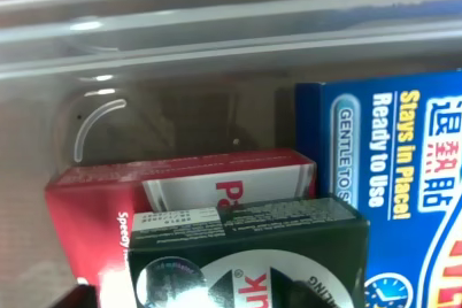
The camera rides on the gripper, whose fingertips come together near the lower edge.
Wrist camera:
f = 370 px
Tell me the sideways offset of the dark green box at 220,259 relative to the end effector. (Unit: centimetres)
right 1.1
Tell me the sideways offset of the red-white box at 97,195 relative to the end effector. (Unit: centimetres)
left 2.6
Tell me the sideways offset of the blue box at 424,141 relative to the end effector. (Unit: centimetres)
right 7.7
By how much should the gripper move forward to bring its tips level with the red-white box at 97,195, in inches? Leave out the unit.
1.2
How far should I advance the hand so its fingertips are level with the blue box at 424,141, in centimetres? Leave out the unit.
3.8
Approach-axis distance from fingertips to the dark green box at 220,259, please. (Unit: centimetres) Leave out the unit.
0.6
